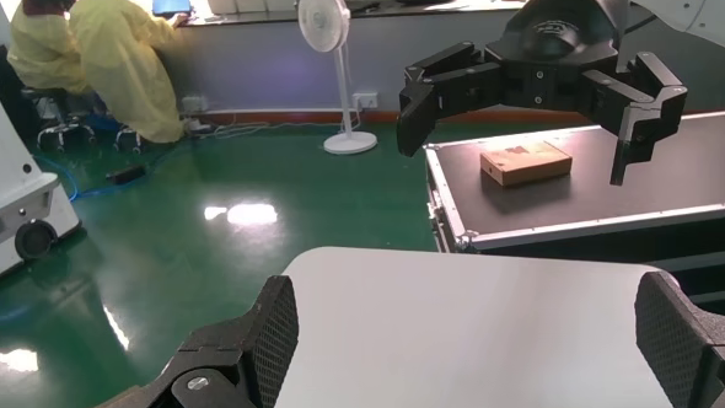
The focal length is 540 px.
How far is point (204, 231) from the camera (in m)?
2.65
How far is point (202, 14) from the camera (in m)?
3.56
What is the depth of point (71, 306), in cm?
214.3
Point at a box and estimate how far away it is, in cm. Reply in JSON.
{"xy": [522, 164], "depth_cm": 168.9}
